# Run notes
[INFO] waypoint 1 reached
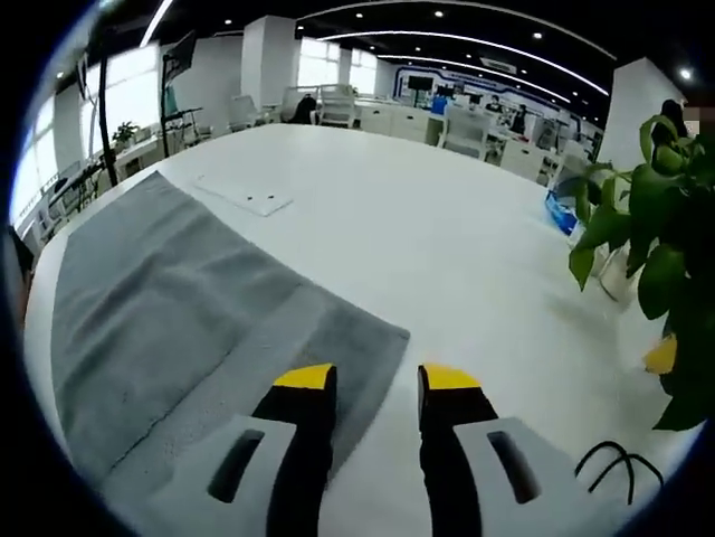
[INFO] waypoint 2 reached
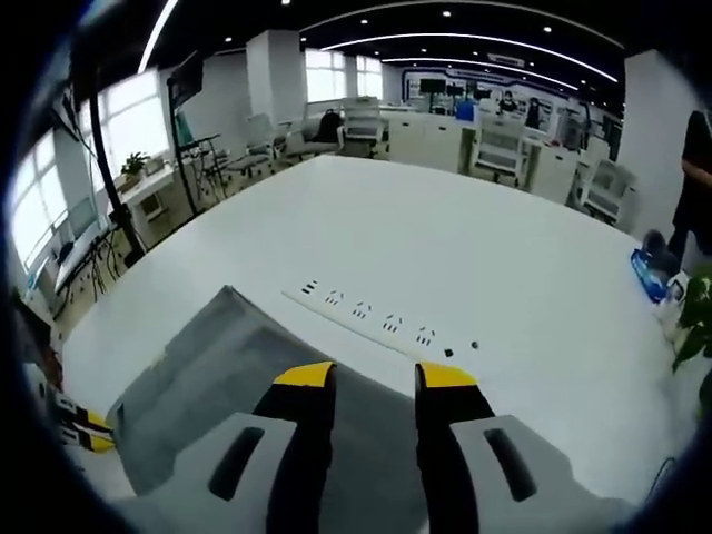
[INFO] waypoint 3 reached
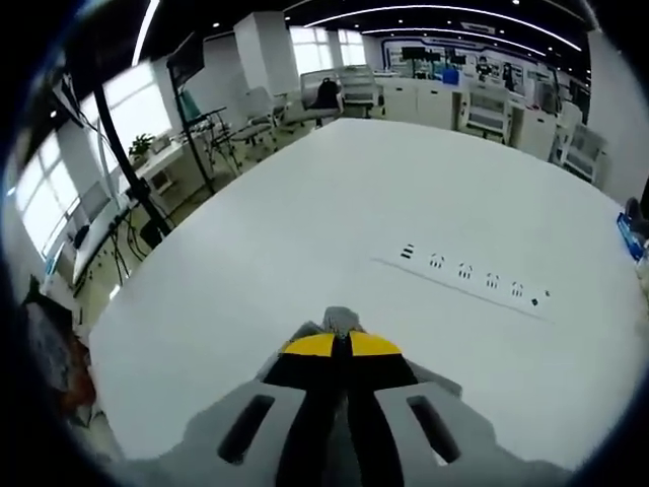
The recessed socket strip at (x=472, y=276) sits 234 millimetres from the camera.
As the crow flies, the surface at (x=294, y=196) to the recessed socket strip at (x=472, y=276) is 347 millimetres.
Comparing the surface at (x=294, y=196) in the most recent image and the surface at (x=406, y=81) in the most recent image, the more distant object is the surface at (x=406, y=81) in the most recent image.
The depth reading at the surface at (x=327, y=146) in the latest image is 596 millimetres.
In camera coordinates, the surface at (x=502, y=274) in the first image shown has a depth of 222 millimetres.
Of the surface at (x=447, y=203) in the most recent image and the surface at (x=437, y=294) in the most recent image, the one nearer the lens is the surface at (x=437, y=294) in the most recent image.
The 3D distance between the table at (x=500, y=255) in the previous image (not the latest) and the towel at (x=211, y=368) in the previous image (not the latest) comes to 460 millimetres.
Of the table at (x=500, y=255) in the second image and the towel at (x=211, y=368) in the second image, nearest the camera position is the towel.
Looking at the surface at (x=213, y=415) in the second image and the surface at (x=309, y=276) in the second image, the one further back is the surface at (x=309, y=276) in the second image.
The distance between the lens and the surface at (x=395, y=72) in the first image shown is 5149 millimetres.
